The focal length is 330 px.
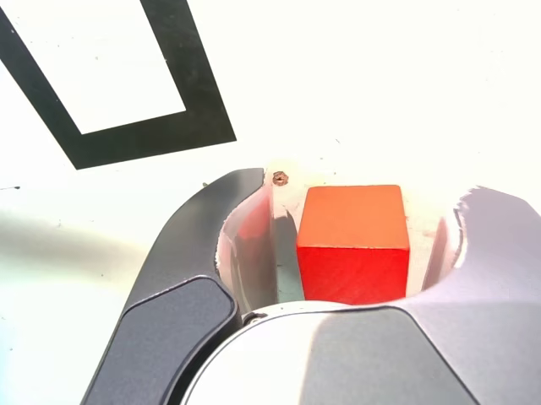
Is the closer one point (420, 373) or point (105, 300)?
point (420, 373)

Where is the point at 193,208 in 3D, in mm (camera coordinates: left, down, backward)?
(22, 2, -96)

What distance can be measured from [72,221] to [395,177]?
0.19 m

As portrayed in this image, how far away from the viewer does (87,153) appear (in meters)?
0.17

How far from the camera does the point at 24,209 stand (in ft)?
0.68

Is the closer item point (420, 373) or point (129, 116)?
point (420, 373)

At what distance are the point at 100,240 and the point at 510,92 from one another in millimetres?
224

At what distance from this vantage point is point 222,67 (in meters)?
0.13

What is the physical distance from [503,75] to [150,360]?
13.1 centimetres

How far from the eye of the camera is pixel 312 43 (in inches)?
4.56

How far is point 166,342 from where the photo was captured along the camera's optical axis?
0.06m

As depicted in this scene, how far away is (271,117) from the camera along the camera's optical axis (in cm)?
13.6

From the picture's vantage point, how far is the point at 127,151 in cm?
16.2

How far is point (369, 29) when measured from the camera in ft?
0.36

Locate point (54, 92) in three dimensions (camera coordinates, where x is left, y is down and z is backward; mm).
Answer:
(99, -51, -151)

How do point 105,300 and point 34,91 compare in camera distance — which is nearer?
point 34,91

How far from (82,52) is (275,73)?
0.08 m

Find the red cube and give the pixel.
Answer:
[353, 245]
